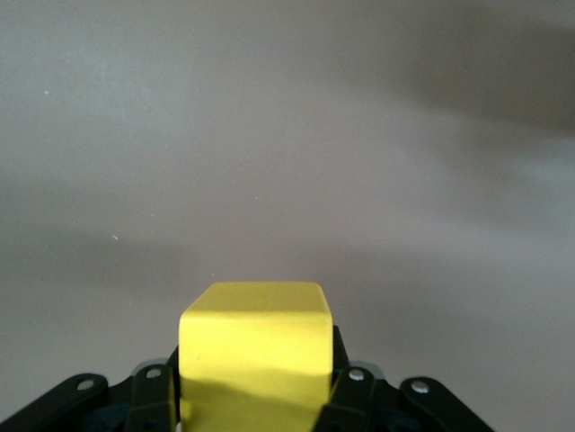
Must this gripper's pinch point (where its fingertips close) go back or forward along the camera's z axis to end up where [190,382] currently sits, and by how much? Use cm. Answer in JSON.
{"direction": "back", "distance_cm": 5.1}

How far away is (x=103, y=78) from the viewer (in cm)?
31.4

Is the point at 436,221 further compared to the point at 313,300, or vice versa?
the point at 436,221

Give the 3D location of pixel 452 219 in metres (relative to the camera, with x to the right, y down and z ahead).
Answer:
(0.164, 0.002, 0.350)

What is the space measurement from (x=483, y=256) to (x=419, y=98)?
174 millimetres

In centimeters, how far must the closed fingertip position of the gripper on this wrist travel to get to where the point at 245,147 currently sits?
21.0

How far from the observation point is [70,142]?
1.053 ft

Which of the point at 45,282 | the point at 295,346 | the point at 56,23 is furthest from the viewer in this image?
the point at 45,282

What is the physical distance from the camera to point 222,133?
0.33m

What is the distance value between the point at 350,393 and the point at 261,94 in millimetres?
279

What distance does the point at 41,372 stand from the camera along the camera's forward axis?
352 millimetres

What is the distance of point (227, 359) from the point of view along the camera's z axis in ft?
0.36

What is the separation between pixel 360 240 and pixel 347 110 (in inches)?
5.01

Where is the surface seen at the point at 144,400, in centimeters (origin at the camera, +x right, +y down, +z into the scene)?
(-4.2, 5.3, 10.0)

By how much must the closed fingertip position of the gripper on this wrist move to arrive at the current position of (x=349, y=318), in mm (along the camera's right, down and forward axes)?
(73, 44, 196)

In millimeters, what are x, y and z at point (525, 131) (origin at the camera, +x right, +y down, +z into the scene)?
(233, -84, 340)

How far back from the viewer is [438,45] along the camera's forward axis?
32.4 cm

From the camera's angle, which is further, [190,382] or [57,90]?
[57,90]

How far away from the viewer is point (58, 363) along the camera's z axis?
1.154 ft

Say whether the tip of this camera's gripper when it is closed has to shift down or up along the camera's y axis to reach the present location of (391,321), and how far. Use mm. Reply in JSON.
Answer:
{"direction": "down", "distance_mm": 49}

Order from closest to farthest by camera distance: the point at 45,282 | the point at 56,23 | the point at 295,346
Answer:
1. the point at 295,346
2. the point at 56,23
3. the point at 45,282

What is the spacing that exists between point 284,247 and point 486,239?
0.21m

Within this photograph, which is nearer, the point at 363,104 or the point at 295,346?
the point at 295,346

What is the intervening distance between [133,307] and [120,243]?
0.216ft

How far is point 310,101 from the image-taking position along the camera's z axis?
0.33 metres

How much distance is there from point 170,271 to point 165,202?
69mm

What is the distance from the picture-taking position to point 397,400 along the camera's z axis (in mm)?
108
